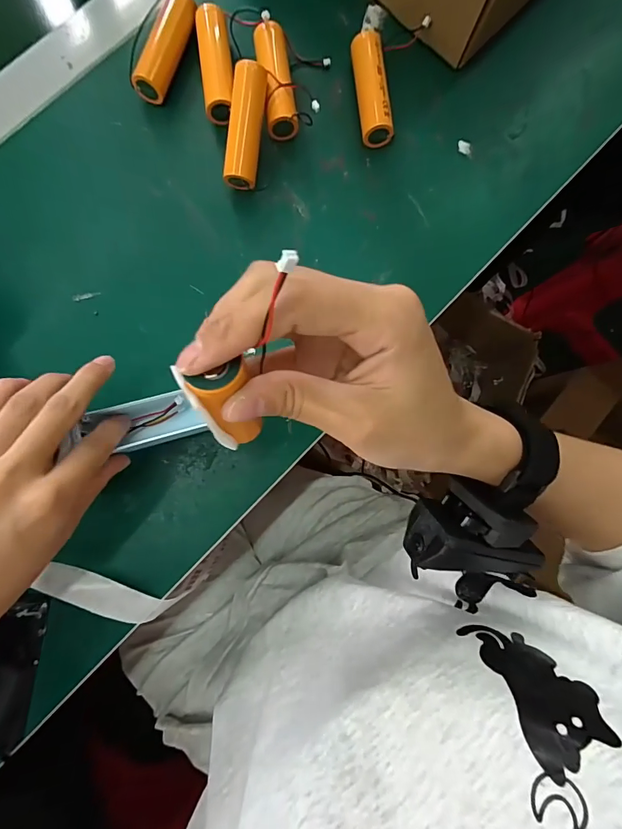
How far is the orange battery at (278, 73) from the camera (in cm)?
28.5
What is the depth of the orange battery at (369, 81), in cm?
28.9
